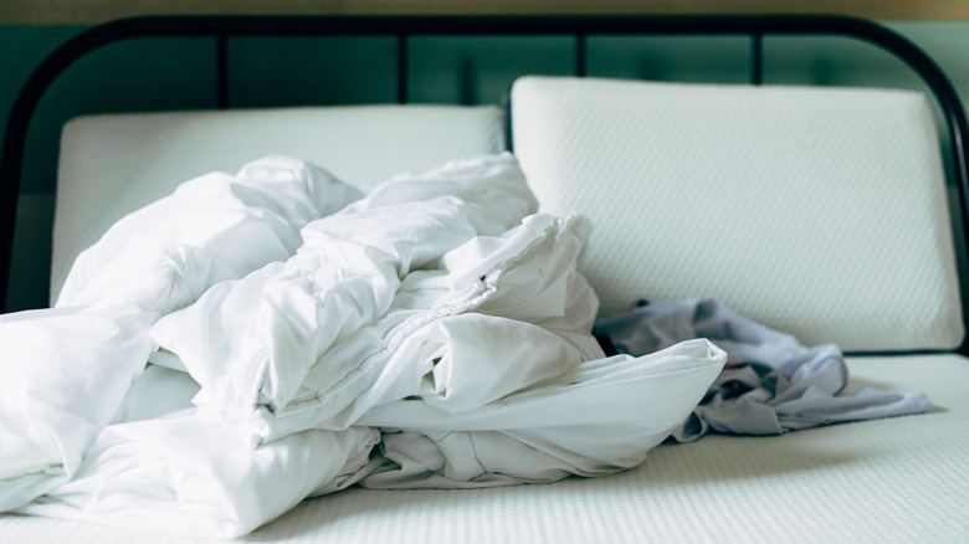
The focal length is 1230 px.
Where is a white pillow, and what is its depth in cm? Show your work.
Location: (234, 142)
Edges: (59, 183), (502, 116)
Apparent size = √((502 − 59)² + (183 − 116)²) = 448 px
Physical size ≈ 60.4 cm
Depth = focal length × physical size / apparent size = 1230 × 60.4 / 448 = 165.8 cm
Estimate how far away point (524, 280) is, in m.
1.212
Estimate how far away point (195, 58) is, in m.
1.853
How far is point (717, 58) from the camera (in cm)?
193.1
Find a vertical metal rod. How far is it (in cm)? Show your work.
Location: (221, 71)
Edges: (221, 34), (221, 108)
Apparent size = 108 − 34 = 74 px
Physical size ≈ 10.9 cm
Depth = focal length × physical size / apparent size = 1230 × 10.9 / 74 = 181.2 cm
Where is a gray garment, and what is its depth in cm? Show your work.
Location: (754, 371)
Edges: (600, 322), (928, 409)
Apparent size = √((928 − 600)² + (409 − 322)²) = 339 px
Physical size ≈ 39.0 cm
Depth = focal length × physical size / apparent size = 1230 × 39.0 / 339 = 141.5 cm
